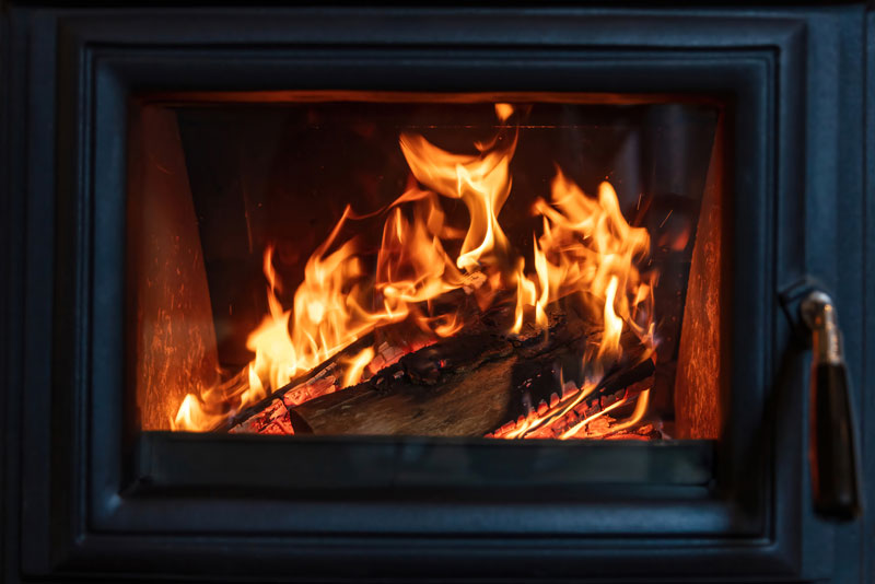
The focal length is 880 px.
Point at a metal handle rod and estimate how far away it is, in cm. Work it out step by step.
Position in the image: (831, 416)
Edges: (818, 291), (840, 518)
Apparent size = √((840 - 818)² + (518 - 291)²) = 228 px
Physical size ≈ 12.4 cm
Distance = focal length · physical size / apparent size = 880 · 12.4 / 228 = 47.9 cm
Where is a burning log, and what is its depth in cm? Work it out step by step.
Position in the image: (473, 384)
Edges: (292, 423), (646, 348)
Apparent size = √((646 - 292)² + (423 - 348)²) = 362 px
Physical size ≈ 25.2 cm
Distance = focal length · physical size / apparent size = 880 · 25.2 / 362 = 61.3 cm
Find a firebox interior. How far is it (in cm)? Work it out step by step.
Position in the image: (426, 263)
Edges: (128, 263), (719, 267)
Apparent size = √((719 - 128)² + (267 - 263)²) = 591 px
Physical size ≈ 41.6 cm
Distance = focal length · physical size / apparent size = 880 · 41.6 / 591 = 61.9 cm
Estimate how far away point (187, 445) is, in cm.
55.2
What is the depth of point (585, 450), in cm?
54.5
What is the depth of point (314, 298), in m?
0.64
